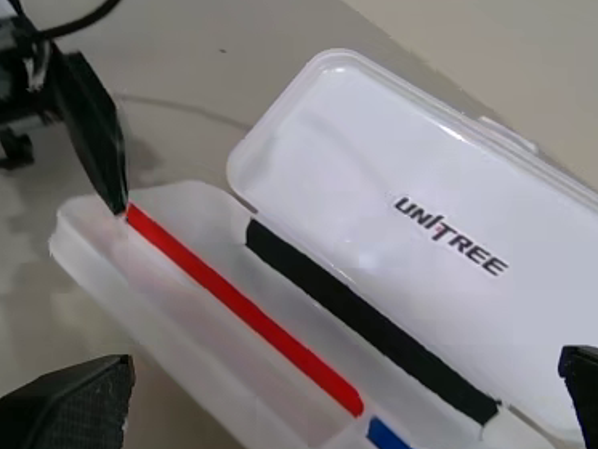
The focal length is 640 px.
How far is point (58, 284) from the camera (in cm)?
27.3
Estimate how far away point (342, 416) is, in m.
0.236
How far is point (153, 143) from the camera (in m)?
0.335
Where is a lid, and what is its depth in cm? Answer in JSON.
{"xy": [497, 262], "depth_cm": 23.6}
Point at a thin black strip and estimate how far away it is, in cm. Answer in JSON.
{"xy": [278, 254], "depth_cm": 27.4}
